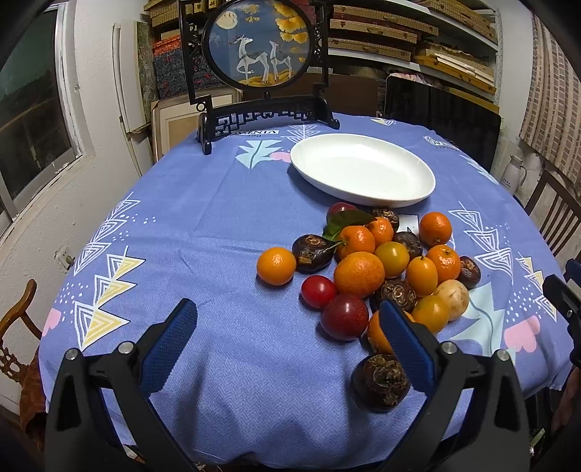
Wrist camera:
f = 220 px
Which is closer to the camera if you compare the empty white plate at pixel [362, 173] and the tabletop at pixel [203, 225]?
the tabletop
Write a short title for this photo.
Fruit on a blue tablecloth
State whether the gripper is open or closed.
The gripper is open.
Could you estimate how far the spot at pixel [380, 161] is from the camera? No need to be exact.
41 cm
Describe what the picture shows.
A table with a patterned blue cloth holds a scattered pile of orange, yellow, red and dark round fruits, an empty white dish and a decorative disc in a black stand, with black gripper fingers in the foreground.
